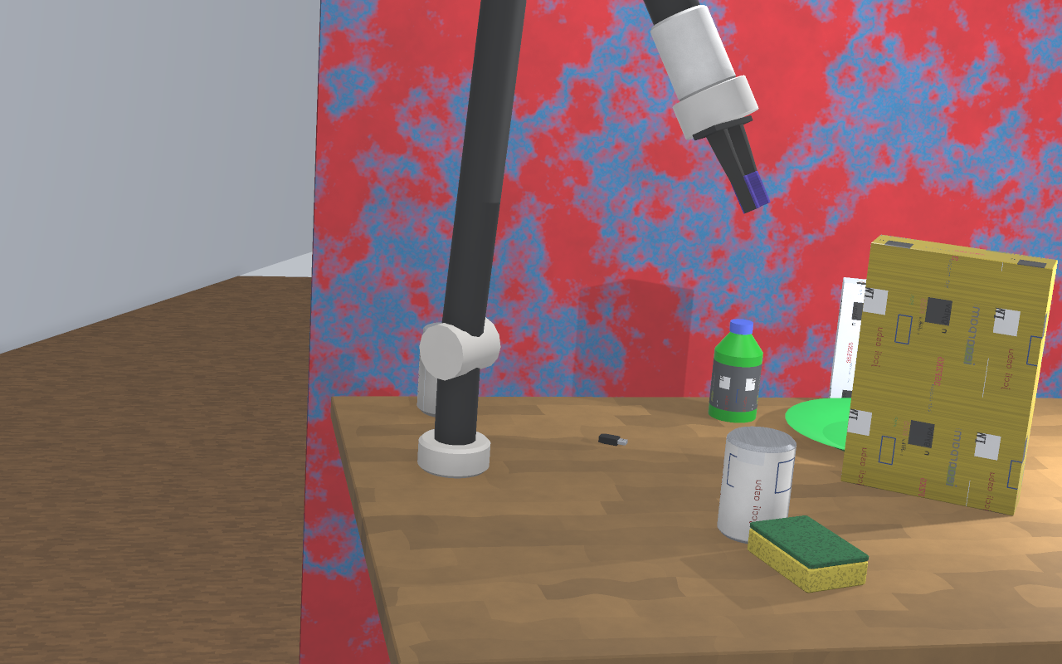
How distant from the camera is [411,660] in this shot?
1396mm

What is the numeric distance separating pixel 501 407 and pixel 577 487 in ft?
0.947

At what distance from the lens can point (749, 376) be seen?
6.813 feet

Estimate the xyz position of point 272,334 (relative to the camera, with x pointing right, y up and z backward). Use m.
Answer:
(-0.896, -0.010, -5.552)

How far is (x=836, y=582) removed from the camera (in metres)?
1.599

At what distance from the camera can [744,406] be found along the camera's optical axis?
2.087 metres

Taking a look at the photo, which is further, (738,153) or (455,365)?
(455,365)

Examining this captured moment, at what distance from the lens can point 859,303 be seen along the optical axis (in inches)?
84.37

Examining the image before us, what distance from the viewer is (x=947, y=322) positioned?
1813mm

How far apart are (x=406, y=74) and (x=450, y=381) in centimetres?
60.4

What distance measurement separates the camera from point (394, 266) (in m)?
2.314

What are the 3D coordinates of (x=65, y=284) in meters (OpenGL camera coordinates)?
(-1.562, 0.160, -5.366)

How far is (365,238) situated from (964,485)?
91.7 cm

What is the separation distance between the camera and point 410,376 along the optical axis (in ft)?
7.760

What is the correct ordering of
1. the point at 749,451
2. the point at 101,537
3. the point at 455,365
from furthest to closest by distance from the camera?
the point at 101,537, the point at 455,365, the point at 749,451

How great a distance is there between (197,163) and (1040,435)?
4329mm

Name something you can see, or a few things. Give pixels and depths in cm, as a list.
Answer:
- plug (611, 440): 197.1 cm
- sponge (807, 554): 160.2 cm
